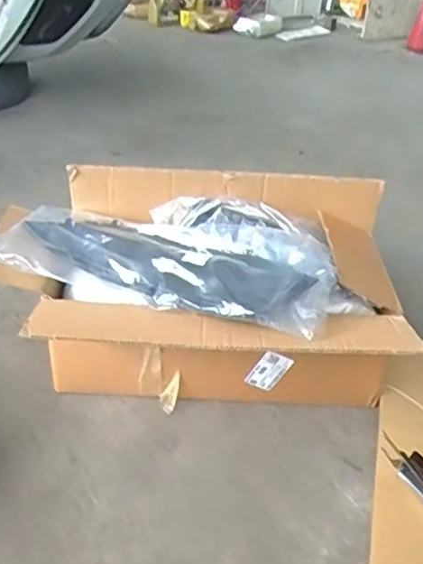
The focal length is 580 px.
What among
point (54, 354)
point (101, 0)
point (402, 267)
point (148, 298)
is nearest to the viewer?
point (148, 298)

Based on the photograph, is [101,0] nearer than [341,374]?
No

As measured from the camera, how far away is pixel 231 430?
1.068 meters

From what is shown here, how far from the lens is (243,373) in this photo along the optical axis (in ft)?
3.672

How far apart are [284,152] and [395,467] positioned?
3.847 feet

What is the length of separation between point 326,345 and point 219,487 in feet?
0.990

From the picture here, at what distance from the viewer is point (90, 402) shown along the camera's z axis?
43.36 inches

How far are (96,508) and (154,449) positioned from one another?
14.9 cm

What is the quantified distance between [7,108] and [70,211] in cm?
134.5

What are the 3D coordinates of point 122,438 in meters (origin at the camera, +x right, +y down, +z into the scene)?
(-0.161, 0.281, 1.046)

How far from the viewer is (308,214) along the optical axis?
1.153m

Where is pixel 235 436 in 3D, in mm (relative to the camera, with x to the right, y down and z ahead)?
(44, 279, 1060)

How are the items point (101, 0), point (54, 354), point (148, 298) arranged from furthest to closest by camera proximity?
point (101, 0)
point (54, 354)
point (148, 298)

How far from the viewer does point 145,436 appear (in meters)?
1.057

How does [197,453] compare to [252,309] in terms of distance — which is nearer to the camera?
[252,309]

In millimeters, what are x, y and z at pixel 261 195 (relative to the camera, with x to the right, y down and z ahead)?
(97, -170, 1157)

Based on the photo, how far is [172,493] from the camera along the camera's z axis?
37.81 inches

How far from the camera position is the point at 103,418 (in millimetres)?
1078

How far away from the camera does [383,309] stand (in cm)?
103.1

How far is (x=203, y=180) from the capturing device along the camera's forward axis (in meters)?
1.154

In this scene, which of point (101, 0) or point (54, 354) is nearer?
point (54, 354)

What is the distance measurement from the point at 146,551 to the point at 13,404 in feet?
1.333

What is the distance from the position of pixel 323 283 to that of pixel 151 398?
1.313ft
